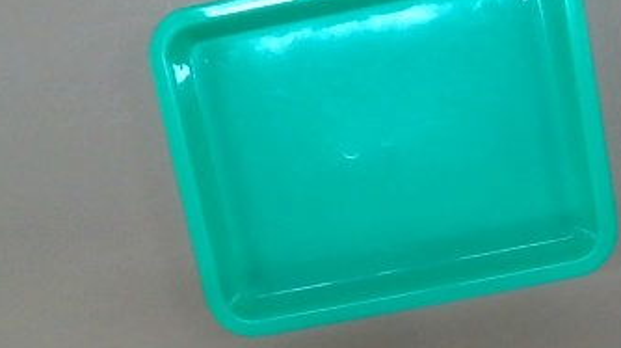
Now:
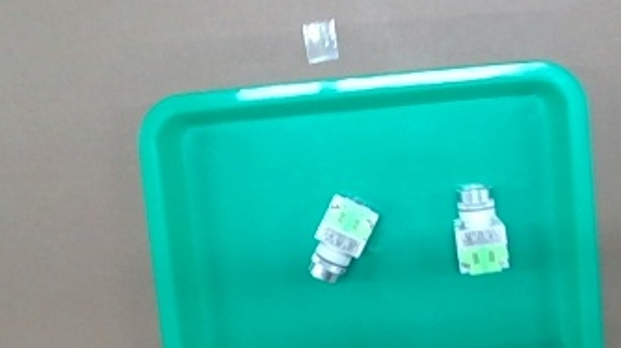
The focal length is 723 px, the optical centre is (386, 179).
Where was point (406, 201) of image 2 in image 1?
[412, 93]
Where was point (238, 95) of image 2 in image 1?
[240, 4]
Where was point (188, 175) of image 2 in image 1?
[200, 90]
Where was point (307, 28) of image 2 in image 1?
out of view
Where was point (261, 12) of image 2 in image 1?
out of view
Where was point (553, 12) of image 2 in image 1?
out of view
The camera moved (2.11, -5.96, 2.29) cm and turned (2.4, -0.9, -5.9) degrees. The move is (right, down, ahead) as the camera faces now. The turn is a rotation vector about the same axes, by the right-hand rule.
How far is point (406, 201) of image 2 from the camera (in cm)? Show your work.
Match in image 1: (412, 93)
Lens distortion: small
Without the rotation = (412, 93) rotated by (-2.4, 0.9, 5.9) degrees = (430, 127)
Shift in y = 127 - 201 = -74 px
Pixels from centre = 127 - 179 = -52 px
Depth = (focal length × move down - pixels from centre × move ahead) / shift = (723 × (-5.96) - (-52) × 2.29) / (-74) = (-4309.08 - (-119.08)) / (-74) = -4190 / (-74) = 56.6 cm
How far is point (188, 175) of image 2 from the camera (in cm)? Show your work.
Match in image 1: (200, 90)
Lens distortion: small
Without the rotation = (200, 90) rotated by (-2.4, 0.9, 5.9) degrees = (221, 103)
Shift in y = 103 - 175 = -72 px
Pixels from centre = 103 - 179 = -76 px
Depth = (focal length × move down - pixels from centre × move ahead) / shift = (723 × (-5.96) - (-76) × 2.29) / (-72) = (-4309.08 - (-174.04)) / (-72) = -4135.04 / (-72) = 57.4 cm
